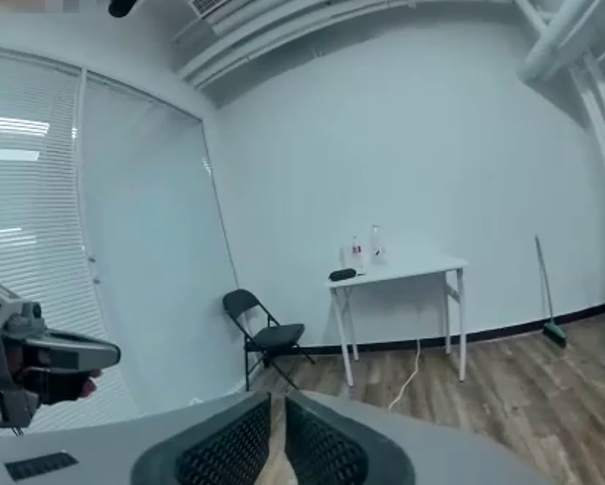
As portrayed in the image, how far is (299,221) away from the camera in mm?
1915

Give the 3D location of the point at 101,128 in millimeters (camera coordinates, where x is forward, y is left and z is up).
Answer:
(979, 1160, 749)

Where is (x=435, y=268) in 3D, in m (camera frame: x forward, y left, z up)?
(1.092, -0.706, -0.119)

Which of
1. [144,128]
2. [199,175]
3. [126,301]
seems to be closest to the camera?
[126,301]

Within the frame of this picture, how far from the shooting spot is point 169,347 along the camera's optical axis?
42.43 inches

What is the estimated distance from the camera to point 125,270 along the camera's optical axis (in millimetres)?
972

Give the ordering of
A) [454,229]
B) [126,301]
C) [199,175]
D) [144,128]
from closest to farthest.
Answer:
[126,301] → [144,128] → [454,229] → [199,175]

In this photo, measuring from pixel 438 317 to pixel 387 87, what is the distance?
190.6cm

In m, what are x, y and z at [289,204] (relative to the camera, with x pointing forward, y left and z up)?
(1.936, 0.112, 0.333)

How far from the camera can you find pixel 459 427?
0.77 m

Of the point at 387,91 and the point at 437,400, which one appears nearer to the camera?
the point at 437,400

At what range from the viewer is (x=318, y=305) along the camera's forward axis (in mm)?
1902

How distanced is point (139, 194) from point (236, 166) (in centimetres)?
106.6

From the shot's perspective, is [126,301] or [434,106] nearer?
[126,301]

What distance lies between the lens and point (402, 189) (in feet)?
5.48

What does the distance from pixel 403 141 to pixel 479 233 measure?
90.2cm

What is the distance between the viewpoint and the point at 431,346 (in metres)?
1.61

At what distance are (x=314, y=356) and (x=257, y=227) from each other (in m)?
1.34

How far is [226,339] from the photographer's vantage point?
1554mm

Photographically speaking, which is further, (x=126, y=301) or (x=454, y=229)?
(x=454, y=229)

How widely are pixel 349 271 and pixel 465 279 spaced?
3.290 feet

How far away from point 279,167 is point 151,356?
175.0 cm

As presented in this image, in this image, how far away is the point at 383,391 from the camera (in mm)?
1213
